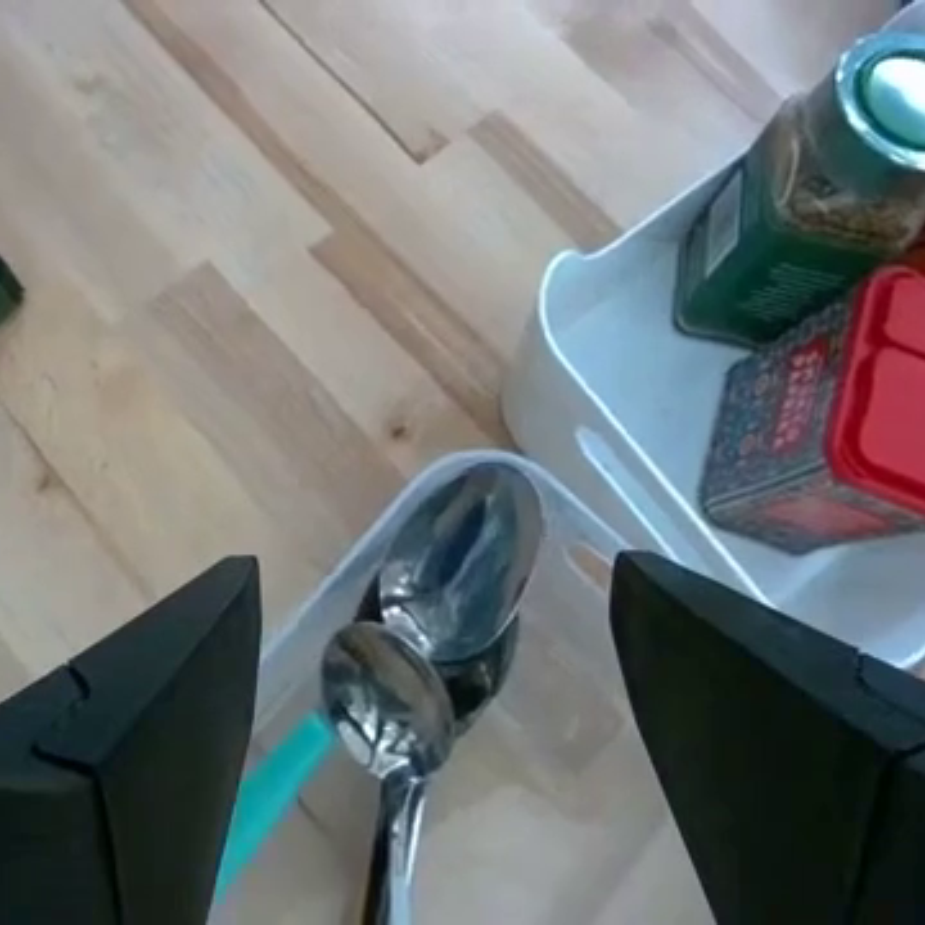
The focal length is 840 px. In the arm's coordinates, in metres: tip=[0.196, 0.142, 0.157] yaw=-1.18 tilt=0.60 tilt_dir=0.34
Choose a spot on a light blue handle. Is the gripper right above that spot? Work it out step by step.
Light blue handle: at (268, 792)
Spot straight below the gripper: (405, 630)
Gap right in the picture ≈ -0.033 m
Gap up in the picture ≈ -0.041 m
Picture right, in the arm's axes = (cos(yaw), sin(yaw)) = (cos(-1.18), sin(-1.18)) = (0.381, -0.925)
Picture up, in the arm's axes = (-sin(yaw), cos(yaw)) = (0.925, 0.381)
Move = gap right * picture right + gap up * picture up = -0.033 * (0.381, -0.925) + (-0.041) * (0.925, 0.381) = (-0.050, 0.015) m
New position = tip + move = (0.196, 0.142) + (-0.050, 0.015) = (0.146, 0.157) m
Distance to move = sqrt((-0.050)^2 + 0.015^2) = 0.052 m
Lined up (within 0.02 m)? 0.052 >= 0.02, so no
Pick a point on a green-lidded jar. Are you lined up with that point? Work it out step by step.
Green-lidded jar: at (818, 214)
Spot straight below the gripper: (405, 630)
Gap right in the picture ≈ 0.116 m
Gap up in the picture ≈ 0.113 m
Picture right, in the arm's axes = (cos(yaw), sin(yaw)) = (cos(-1.18), sin(-1.18)) = (0.381, -0.925)
Picture up, in the arm's axes = (-sin(yaw), cos(yaw)) = (0.925, 0.381)
Move = gap right * picture right + gap up * picture up = 0.116 * (0.381, -0.925) + 0.113 * (0.925, 0.381) = (0.149, -0.064) m
New position = tip + move = (0.196, 0.142) + (0.149, -0.064) = (0.345, 0.078) m
Distance to move = sqrt(0.149^2 + (-0.064)^2) = 0.162 m
Lined up (within 0.02 m)? 0.162 >= 0.02, so no
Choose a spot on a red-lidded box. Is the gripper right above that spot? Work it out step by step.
Red-lidded box: at (862, 432)
Spot straight below the gripper: (405, 630)
Gap right in the picture ≈ 0.118 m
Gap up in the picture ≈ 0.050 m
Picture right, in the arm's axes = (cos(yaw), sin(yaw)) = (cos(-1.18), sin(-1.18)) = (0.381, -0.925)
Picture up, in the arm's axes = (-sin(yaw), cos(yaw)) = (0.925, 0.381)
Move = gap right * picture right + gap up * picture up = 0.118 * (0.381, -0.925) + 0.050 * (0.925, 0.381) = (0.091, -0.090) m
New position = tip + move = (0.196, 0.142) + (0.091, -0.090) = (0.287, 0.052) m
Distance to move = sqrt(0.091^2 + (-0.090)^2) = 0.128 m
Lined up (within 0.02 m)? 0.128 >= 0.02, so no
